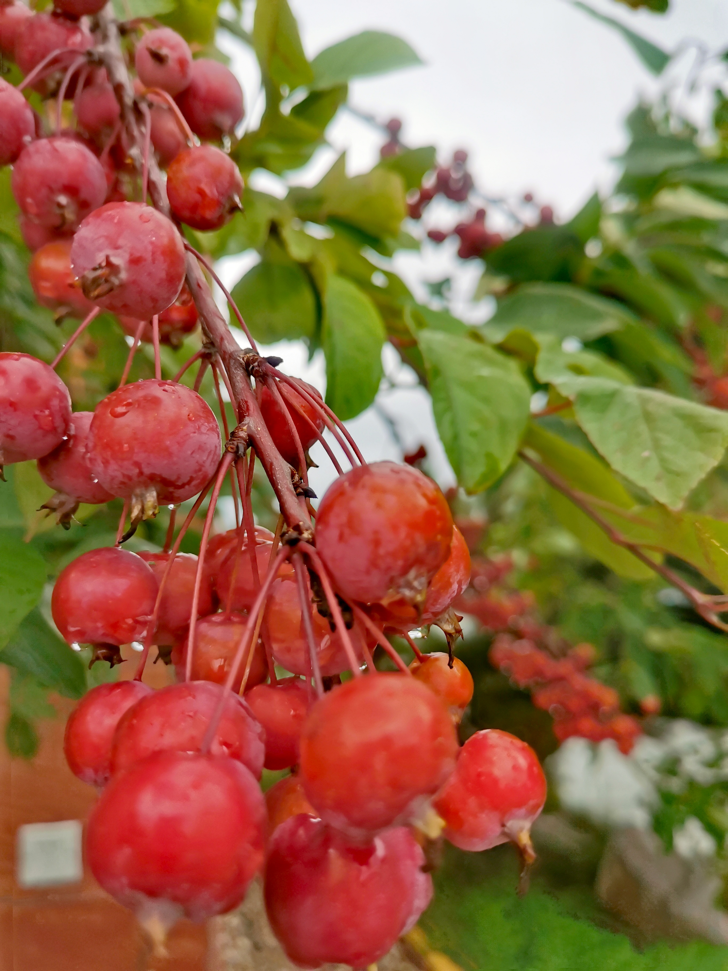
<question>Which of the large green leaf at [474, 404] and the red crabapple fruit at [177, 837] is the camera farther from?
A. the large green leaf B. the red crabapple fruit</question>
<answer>A. the large green leaf</answer>
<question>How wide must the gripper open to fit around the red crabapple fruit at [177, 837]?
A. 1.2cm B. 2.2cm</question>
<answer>B. 2.2cm</answer>
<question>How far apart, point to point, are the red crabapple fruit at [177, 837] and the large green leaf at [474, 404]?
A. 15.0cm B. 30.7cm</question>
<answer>A. 15.0cm</answer>
